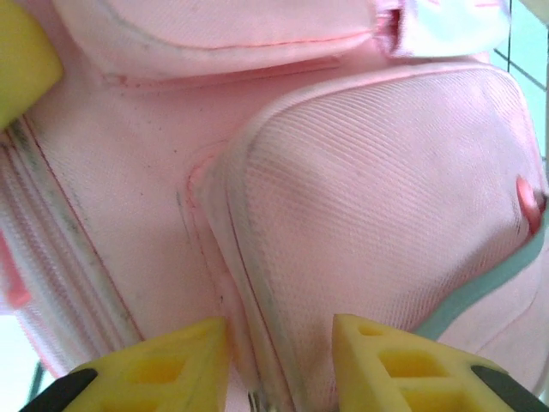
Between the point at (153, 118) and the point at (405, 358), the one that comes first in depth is the point at (405, 358).
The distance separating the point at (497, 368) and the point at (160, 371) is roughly seven centimetres.
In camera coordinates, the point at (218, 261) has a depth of ten centimetres.
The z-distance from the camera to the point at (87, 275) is nine centimetres.
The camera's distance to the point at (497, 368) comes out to six centimetres.
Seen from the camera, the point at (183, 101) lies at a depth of ten centimetres.
